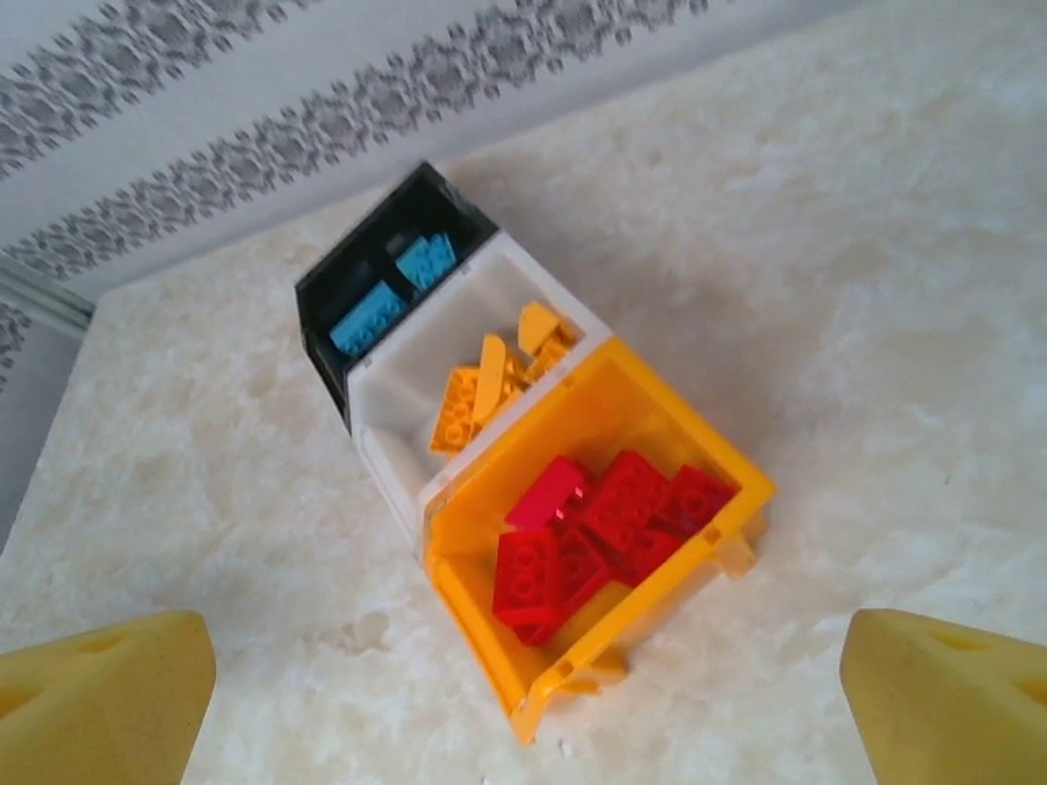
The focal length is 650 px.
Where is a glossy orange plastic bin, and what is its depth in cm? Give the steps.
Pixel: (612, 408)
Opposite edges: (496, 441), (655, 622)
Size in the image = sqrt((655 - 496)**2 + (622 - 441)**2) = 241 px
True size ~ 13.1 cm
Distance = focal length * true size / size in the image = 650 * 13.1 / 241 = 35.3 cm
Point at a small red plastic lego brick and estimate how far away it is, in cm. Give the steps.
Pixel: (561, 486)
Opposite edges: (518, 529), (580, 466)
Size in the image = sqrt((580 - 518)**2 + (529 - 466)**2) = 88 px
True size ~ 4.8 cm
Distance = focal length * true size / size in the image = 650 * 4.8 / 88 = 35.5 cm
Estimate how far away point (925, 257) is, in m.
0.368
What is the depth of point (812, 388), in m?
0.367
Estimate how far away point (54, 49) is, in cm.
53.7
